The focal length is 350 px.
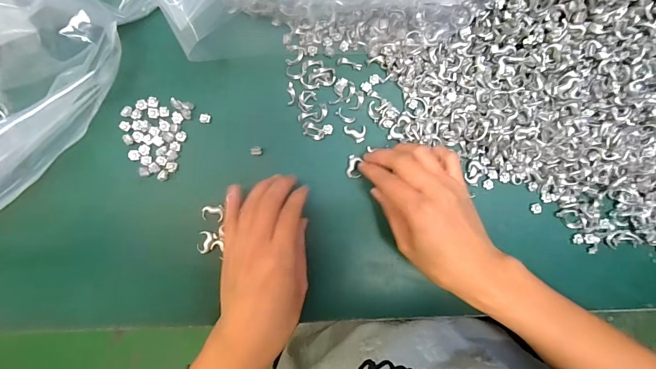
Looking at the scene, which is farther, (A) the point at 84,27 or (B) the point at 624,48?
(B) the point at 624,48

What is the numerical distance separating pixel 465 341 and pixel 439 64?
261 mm

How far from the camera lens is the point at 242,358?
0.26 metres

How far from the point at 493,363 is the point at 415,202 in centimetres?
14.9

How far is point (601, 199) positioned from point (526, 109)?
0.12m

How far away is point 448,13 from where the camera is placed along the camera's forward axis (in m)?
0.33

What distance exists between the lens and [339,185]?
0.33 m

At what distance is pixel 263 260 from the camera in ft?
0.82

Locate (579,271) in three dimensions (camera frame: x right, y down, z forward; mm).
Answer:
(243, 84, 342)

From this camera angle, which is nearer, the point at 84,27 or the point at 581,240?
the point at 84,27

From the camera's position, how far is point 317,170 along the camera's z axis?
33.0cm

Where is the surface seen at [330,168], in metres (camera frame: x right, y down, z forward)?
(0.002, -0.015, 0.330)

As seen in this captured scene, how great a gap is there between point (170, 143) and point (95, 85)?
0.07 m

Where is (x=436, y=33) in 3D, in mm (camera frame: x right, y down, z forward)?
(99, -139, 326)

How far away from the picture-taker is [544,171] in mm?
338

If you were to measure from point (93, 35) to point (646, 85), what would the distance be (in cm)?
44.8

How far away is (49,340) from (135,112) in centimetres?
109.4

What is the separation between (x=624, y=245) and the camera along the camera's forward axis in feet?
1.12

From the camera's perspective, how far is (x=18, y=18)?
0.21 m

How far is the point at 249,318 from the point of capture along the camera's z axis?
10.08 inches

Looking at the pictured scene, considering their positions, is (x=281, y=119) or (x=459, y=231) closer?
(x=459, y=231)
